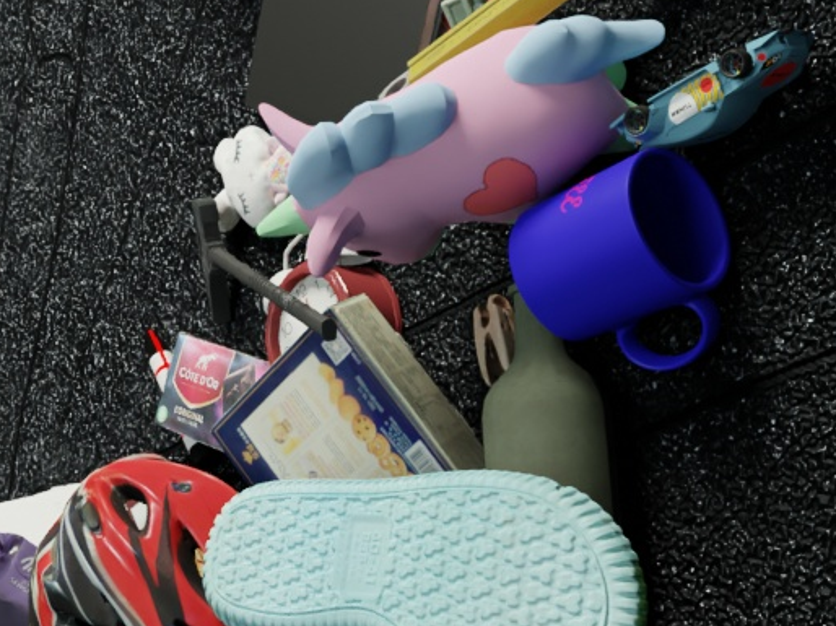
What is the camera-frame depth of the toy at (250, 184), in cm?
110.3
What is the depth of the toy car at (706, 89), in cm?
76.4
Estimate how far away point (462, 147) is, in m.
0.77
